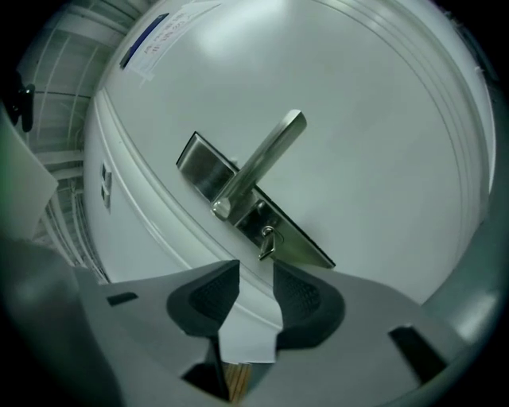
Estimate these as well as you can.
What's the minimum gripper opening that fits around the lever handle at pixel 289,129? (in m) About 0.019 meters across.
